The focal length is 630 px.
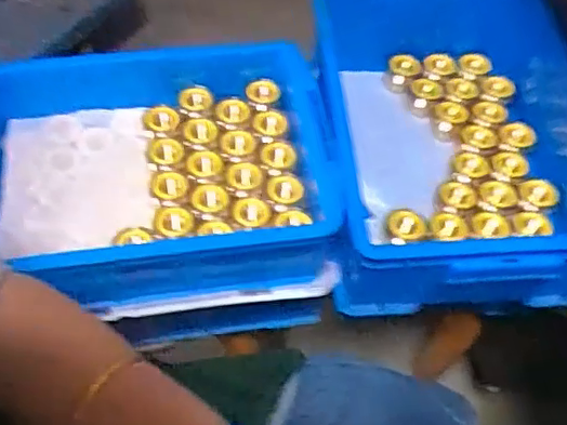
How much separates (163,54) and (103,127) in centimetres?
10.7

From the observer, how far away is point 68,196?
0.607 metres

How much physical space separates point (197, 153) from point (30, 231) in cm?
17.4

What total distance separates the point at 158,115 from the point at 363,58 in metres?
0.272

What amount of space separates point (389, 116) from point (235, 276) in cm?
28.9

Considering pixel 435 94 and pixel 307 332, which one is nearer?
pixel 435 94

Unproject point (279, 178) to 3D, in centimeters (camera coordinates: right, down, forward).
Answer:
(-0.4, -3.2, 60.3)

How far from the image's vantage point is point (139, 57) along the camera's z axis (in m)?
0.616

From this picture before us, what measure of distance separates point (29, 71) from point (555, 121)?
565 millimetres

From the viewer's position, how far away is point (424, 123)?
0.730 metres

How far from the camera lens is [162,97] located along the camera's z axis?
659mm

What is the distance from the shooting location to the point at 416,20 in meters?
0.700

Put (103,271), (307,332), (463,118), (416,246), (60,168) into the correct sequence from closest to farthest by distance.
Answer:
1. (416,246)
2. (103,271)
3. (60,168)
4. (463,118)
5. (307,332)

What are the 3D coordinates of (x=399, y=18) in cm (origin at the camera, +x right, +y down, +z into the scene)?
(13.0, -21.7, 69.8)

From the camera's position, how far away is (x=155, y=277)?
0.582 m

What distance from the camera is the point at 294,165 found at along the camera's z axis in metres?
0.612

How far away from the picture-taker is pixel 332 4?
676 millimetres

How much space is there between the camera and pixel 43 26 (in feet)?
4.454

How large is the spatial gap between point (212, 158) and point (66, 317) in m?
0.280

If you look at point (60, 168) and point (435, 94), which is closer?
point (60, 168)

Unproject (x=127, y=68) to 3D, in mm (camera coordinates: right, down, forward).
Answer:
(-159, -146, 625)

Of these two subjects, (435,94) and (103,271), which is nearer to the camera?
(103,271)

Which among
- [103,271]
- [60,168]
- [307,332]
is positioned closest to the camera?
[103,271]
